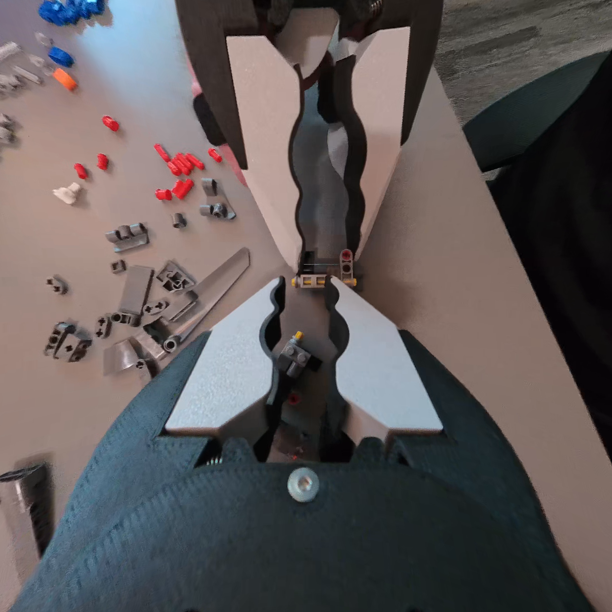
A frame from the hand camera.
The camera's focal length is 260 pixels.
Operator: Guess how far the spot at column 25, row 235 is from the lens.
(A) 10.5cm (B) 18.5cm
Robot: B
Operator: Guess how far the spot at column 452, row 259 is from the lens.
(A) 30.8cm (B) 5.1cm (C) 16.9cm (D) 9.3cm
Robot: C
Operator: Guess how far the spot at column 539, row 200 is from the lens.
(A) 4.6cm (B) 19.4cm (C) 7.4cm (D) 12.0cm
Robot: B
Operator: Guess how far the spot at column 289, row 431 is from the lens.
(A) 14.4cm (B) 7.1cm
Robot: A
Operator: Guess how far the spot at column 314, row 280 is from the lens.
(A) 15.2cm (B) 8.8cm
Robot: A
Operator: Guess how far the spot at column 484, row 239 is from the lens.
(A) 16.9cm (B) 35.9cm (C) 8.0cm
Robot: A
